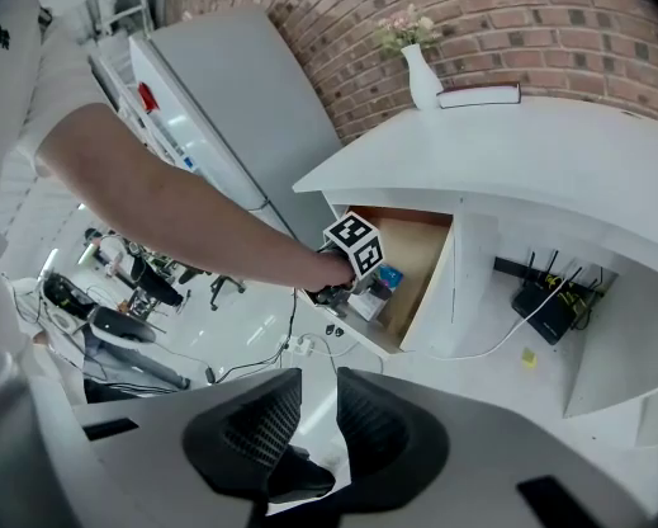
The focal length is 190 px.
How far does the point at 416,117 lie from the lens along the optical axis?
476 millimetres

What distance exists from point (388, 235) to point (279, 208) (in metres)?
0.511

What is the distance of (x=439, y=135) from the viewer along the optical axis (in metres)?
0.307

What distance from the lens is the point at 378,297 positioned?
0.392 m

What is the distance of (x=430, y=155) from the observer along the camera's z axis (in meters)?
0.261

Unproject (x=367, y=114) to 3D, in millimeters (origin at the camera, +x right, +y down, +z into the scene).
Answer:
(187, -706, 777)

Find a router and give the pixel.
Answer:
[549,306]

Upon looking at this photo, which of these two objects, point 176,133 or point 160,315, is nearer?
point 176,133

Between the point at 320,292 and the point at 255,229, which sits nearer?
the point at 255,229

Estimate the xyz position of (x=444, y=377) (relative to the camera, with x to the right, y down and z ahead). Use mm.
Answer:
(482, 462, 658)

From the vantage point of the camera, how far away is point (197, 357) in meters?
1.413

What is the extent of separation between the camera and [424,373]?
0.707 m

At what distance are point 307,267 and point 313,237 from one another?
28.78 inches

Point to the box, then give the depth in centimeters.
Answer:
(388,277), 47.2 centimeters

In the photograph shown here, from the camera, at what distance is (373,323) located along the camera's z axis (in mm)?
454

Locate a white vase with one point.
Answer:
(419, 72)

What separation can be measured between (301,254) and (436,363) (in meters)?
0.804

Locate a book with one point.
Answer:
[481,95]

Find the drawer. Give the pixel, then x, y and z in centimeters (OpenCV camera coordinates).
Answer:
(421, 251), at (22.8, -3.0, 45.0)

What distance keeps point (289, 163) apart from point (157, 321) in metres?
3.367

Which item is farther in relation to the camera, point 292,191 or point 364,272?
point 292,191

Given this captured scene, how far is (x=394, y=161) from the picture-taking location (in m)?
0.300
